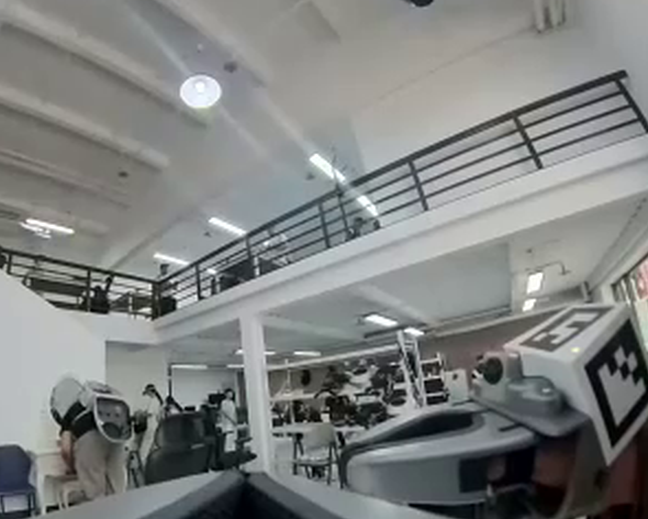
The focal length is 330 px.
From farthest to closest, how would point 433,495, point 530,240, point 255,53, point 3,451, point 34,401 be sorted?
point 255,53 > point 530,240 > point 34,401 > point 3,451 > point 433,495

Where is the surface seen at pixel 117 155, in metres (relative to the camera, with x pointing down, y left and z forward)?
(-2.204, 3.896, 5.645)

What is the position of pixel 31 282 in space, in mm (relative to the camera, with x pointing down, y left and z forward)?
(213, 4512, 3922)

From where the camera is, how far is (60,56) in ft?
12.135

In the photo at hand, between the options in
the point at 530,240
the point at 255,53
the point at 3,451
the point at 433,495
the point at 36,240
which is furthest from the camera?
the point at 36,240

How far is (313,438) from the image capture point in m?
3.522

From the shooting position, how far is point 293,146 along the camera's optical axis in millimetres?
6306

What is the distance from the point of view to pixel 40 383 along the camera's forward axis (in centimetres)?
251.1

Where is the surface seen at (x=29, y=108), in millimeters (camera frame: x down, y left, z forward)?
(-2723, 4543, 3937)

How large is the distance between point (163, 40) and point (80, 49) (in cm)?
121.5

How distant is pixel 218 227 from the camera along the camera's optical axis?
7.982 metres

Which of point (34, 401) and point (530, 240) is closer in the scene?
point (34, 401)

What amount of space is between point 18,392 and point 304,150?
6.060 m

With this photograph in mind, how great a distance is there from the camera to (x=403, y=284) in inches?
181.84

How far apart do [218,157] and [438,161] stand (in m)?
4.154

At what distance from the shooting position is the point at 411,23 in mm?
4526

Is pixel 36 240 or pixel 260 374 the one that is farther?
pixel 36 240

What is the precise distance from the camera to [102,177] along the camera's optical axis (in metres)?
5.944

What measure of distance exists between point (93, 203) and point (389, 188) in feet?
21.056

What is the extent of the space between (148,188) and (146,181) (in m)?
0.328

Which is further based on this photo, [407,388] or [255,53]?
[255,53]

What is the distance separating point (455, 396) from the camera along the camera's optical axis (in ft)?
23.483

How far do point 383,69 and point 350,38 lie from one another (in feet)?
2.453
